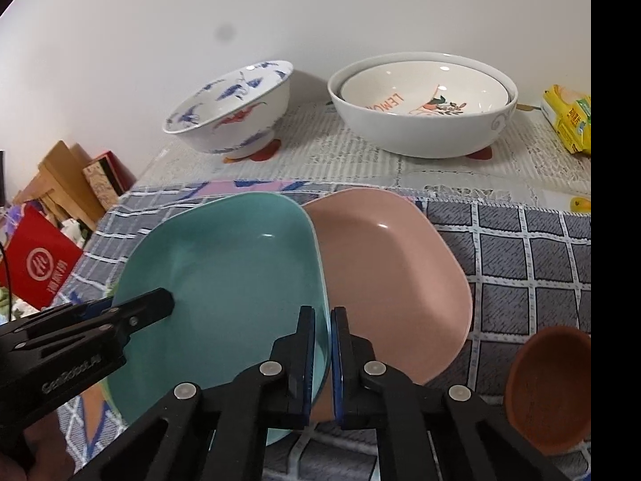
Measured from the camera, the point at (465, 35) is 8.9 in away.
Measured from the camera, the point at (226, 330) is 5.9 in away.
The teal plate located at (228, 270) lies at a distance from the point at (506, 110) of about 9.5 in.
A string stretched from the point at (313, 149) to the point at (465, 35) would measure 10.2 in.
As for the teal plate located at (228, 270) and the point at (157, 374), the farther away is the teal plate located at (228, 270).
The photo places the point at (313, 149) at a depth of 11.7 in.
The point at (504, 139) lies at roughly 8.7 in from the camera.
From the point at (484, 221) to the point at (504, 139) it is 5.5 in.
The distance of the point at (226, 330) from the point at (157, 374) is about 2.1 in.
